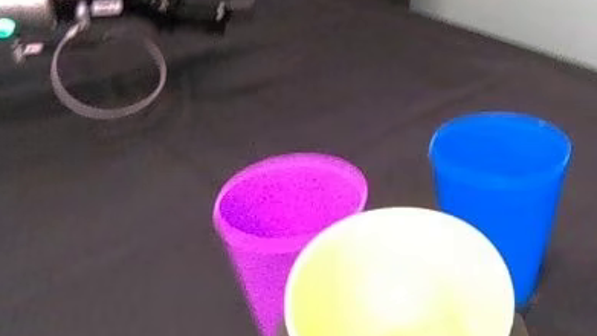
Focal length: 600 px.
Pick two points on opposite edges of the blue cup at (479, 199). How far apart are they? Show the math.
Actual size ≈ 5.4 cm
Endpoints: (436, 189), (553, 218)
Apparent size = √((553 − 436)² + (218 − 189)²) = 121 px
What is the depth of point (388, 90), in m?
0.532
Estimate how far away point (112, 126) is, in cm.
50.1
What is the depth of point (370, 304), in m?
0.183
